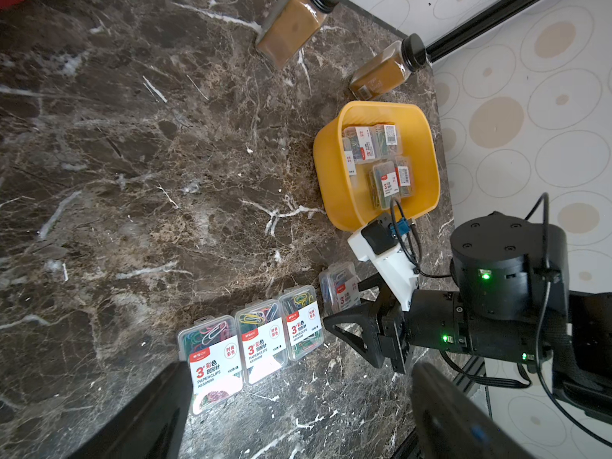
depth of the box at [327, 175]: 334 mm
estimated 3D distance, the box at [327, 175] to point [249, 159]: 100 mm
point [253, 391] or point [391, 54] in front: Point [253, 391]
point [523, 287] depth: 191 mm
which farther point [263, 342] vs point [467, 438]: Point [263, 342]
point [391, 54] to point [467, 438] straight line: 419 mm
point [249, 159] camera range: 298 mm
point [500, 120] distance from viewpoint: 607 mm
